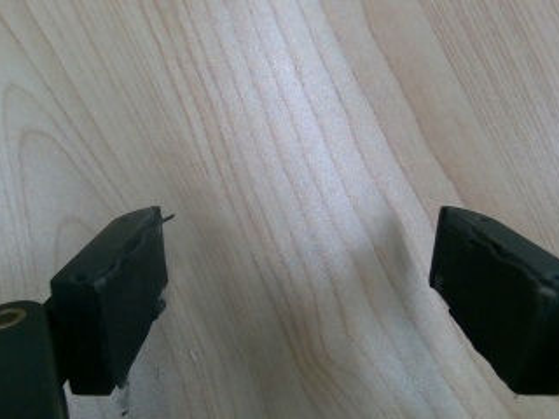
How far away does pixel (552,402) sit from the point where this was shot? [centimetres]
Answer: 10.2 cm
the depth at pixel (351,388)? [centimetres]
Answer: 11.4 cm
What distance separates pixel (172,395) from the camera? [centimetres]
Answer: 10.9 cm
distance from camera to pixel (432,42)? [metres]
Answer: 0.126 m
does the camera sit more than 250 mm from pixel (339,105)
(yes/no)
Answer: no
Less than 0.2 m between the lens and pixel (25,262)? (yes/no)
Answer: yes
